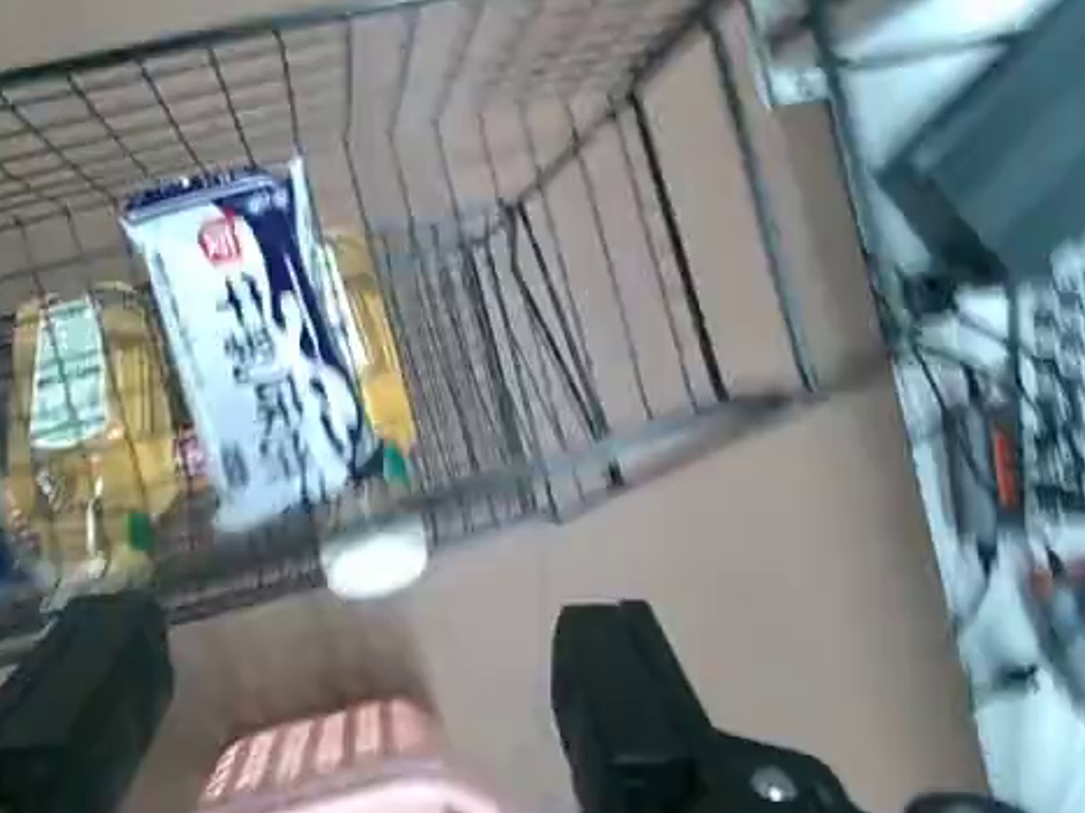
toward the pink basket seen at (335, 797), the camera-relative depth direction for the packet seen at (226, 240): farther
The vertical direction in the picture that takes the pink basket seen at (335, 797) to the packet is up.
